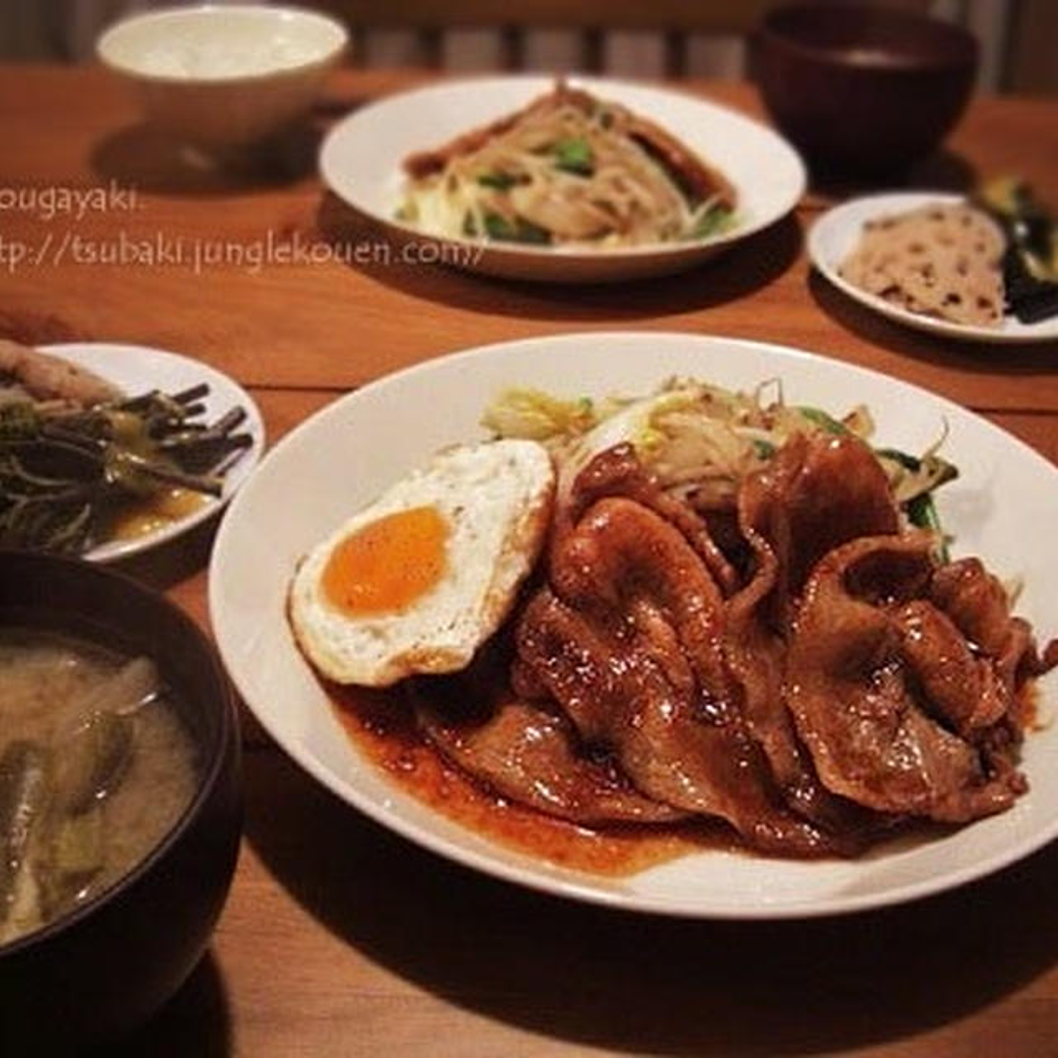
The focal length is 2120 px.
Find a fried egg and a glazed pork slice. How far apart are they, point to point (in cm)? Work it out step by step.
Fried egg: pixel (424, 566), depth ≈ 60.0 cm
Glazed pork slice: pixel (757, 614), depth ≈ 57.5 cm
Difference in the image plane ≈ 9.3 cm
Depth difference = 60.0 - 57.5 = 2.5 cm
Total distance = sqrt(difference in the image plane^2 + depth difference^2) = sqrt(9.3^2 + 2.5^2) = 9.6 cm
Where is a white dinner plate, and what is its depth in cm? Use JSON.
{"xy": [488, 100], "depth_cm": 98.5}
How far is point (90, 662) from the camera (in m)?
0.516
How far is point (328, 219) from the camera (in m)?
0.892
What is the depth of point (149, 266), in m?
0.835
